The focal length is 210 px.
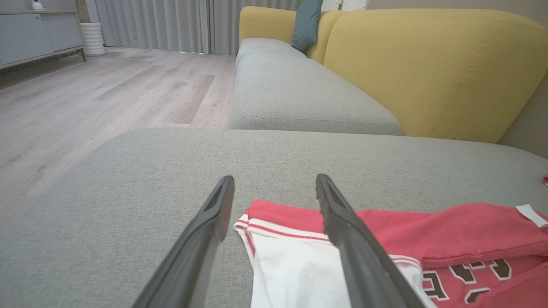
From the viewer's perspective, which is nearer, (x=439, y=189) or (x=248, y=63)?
(x=439, y=189)

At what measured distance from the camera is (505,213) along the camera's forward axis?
0.230 meters

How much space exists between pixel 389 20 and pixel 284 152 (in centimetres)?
87.9

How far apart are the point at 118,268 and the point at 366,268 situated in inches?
8.49

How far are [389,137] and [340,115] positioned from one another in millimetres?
200

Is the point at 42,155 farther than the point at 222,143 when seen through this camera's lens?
Yes

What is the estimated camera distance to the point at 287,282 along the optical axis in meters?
0.169

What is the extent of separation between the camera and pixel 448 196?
0.290 meters

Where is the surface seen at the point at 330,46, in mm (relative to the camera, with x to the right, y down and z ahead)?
(377, -783, 1382)

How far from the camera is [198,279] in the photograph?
0.204 ft

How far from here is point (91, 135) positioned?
1.024m

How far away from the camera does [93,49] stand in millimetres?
2410

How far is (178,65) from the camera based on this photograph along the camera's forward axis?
2.419m

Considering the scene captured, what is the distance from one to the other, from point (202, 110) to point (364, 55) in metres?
1.019

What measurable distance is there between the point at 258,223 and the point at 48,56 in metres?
2.723

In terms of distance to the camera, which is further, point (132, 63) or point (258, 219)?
point (132, 63)

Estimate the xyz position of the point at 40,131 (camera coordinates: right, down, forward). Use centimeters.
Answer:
(-119.3, -16.6, 100.8)

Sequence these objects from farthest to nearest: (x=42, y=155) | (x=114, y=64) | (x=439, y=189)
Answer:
1. (x=114, y=64)
2. (x=42, y=155)
3. (x=439, y=189)

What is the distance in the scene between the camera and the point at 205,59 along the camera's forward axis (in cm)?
286.7

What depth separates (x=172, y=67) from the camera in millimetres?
2324

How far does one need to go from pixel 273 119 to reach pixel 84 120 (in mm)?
1204

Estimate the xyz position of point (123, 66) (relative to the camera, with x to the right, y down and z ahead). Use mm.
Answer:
(-1610, -1043, 2175)

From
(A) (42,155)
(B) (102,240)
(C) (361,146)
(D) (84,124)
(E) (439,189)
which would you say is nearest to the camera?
(B) (102,240)
